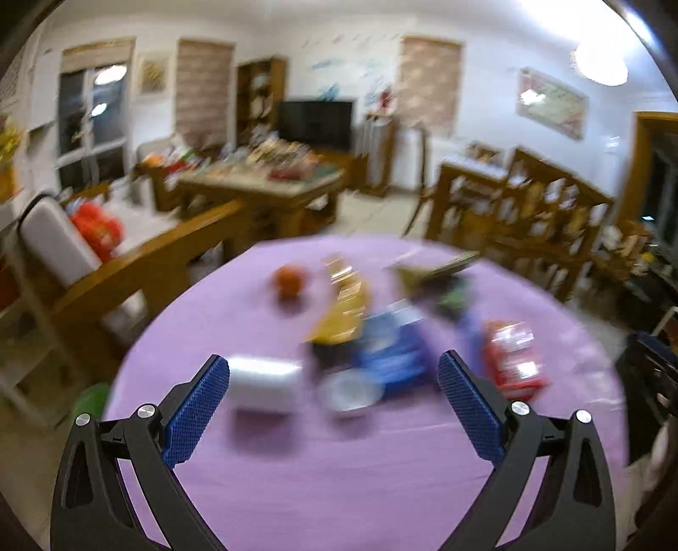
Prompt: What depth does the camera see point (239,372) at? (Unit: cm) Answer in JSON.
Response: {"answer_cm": 16.4}

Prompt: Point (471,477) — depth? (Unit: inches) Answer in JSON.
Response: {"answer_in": 5.4}

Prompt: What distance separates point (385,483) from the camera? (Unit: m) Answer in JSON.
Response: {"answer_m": 0.140}

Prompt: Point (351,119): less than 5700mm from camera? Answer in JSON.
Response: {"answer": true}

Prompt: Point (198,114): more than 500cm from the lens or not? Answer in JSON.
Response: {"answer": false}

